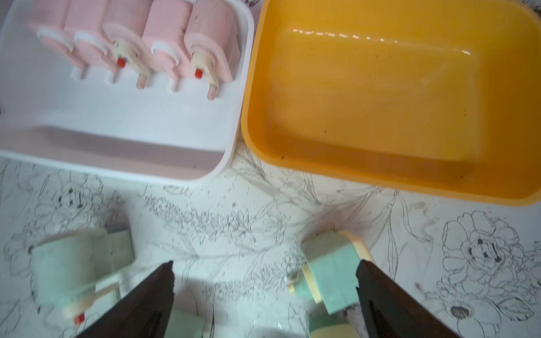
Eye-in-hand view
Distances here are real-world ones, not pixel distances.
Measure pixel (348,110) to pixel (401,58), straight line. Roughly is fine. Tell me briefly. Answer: They're about 5 inches apart.
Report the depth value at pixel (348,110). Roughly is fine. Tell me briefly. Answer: That's 12 inches.
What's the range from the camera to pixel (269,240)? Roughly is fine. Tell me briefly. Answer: Estimated at 11 inches.
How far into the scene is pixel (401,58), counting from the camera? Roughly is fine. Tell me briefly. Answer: That's 12 inches.
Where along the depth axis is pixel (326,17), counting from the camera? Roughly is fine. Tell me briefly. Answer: Maybe 12 inches.
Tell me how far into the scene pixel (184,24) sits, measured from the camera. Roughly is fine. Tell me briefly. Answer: Pixel (184,24) sits about 10 inches away.
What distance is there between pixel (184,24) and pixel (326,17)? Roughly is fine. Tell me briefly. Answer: approx 8 inches
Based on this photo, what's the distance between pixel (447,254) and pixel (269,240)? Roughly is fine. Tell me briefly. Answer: Close to 10 inches.
